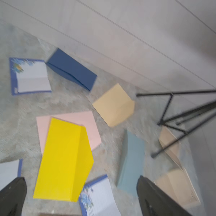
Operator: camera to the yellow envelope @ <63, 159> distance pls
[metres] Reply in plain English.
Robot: The yellow envelope @ <63, 159> appears at a camera distance of 0.352 metres.
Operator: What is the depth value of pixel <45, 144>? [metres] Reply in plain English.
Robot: Pixel <45, 144> lies at roughly 0.336 metres from the camera.
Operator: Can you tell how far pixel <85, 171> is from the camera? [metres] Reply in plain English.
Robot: The depth of pixel <85, 171> is 0.366 metres.
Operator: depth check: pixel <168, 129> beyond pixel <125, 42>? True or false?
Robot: True
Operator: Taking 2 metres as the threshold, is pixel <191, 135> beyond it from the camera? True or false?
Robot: False
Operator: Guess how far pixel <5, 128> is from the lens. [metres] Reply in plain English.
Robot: The distance from the camera to pixel <5, 128> comes out to 0.289 metres.
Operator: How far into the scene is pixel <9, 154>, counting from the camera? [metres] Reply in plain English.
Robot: The image puts pixel <9, 154> at a depth of 0.273 metres.
